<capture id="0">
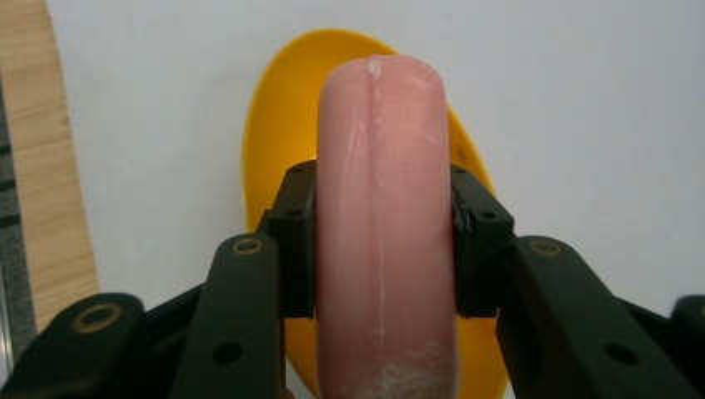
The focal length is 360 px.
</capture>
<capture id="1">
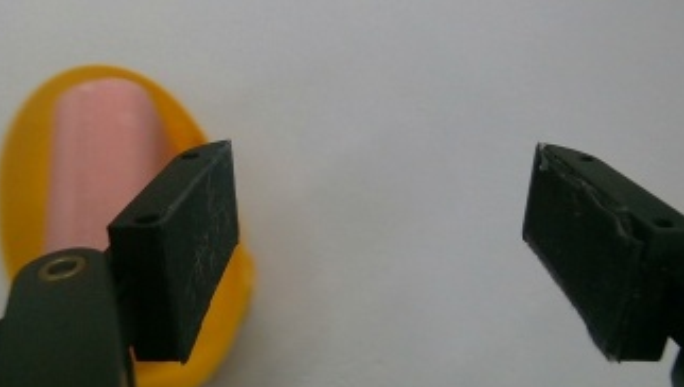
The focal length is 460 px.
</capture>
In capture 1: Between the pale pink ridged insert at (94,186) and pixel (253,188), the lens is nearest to the pale pink ridged insert at (94,186).
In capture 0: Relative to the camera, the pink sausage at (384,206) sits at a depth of 7 cm.
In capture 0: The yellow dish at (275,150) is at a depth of 12 cm.
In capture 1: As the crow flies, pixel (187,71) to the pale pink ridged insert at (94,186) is 14 cm.
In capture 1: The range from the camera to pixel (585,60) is 28 cm.
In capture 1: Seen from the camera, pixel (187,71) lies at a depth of 25 cm.
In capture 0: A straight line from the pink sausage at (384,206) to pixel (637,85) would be 18 cm long.
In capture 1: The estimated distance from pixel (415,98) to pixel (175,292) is 20 cm.
